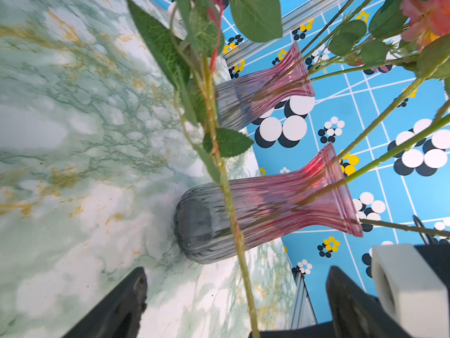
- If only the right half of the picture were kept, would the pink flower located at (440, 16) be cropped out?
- No
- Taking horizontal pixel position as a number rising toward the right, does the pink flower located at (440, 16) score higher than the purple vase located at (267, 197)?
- Yes
